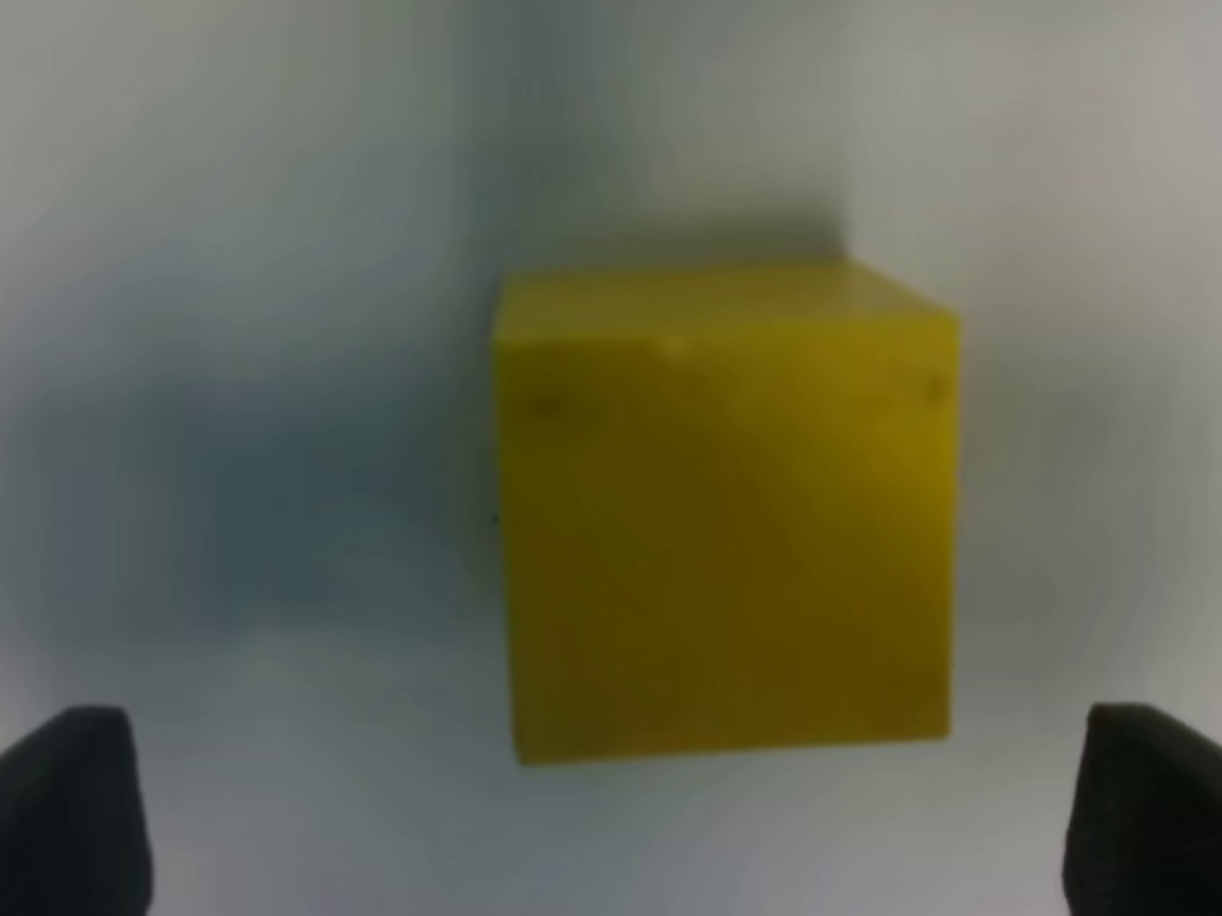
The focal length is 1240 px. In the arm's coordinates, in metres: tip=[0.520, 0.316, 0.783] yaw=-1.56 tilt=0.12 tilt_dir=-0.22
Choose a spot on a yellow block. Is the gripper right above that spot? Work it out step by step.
Yellow block: pixel (719, 508)
Where the gripper would land: (622, 748)
Gap right in the picture ≈ 0.009 m
Gap up in the picture ≈ 0.027 m
Picture right, in the arm's axes = (cos(yaw), sin(yaw)) = (cos(-1.56), sin(-1.56)) = (0.011, -1.000)
Picture up, in the arm's axes = (-sin(yaw), cos(yaw)) = (1.000, 0.011)
Move = gap right * picture right + gap up * picture up = 0.009 * (0.011, -1.000) + 0.027 * (1.000, 0.011) = (0.027, -0.009) m
Target = tip + move = (0.520, 0.316) + (0.027, -0.009) = (0.547, 0.307) m
Length of the move = sqrt(0.027^2 + (-0.009)^2) = 0.028 m
Lined up (within 0.02 m)? 0.028 >= 0.02, so no
